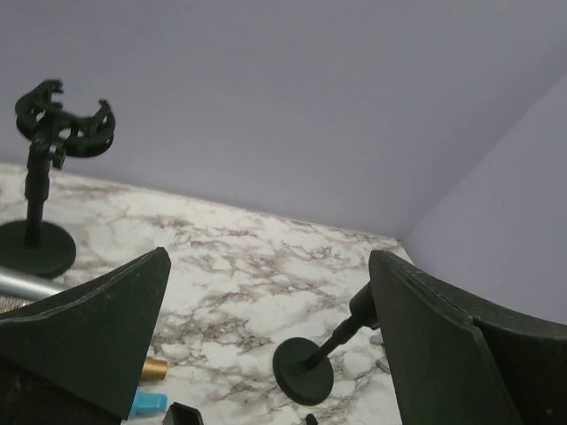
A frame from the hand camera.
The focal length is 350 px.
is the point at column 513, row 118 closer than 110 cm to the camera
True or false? true
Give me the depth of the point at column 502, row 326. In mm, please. Maybe 68 mm.
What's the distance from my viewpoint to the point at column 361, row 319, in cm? Around 41.3 cm.
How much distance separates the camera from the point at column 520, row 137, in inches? Its depth is about 34.3 in.
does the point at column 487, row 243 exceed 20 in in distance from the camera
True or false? true
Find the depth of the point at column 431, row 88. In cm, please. 73.3 cm or so.
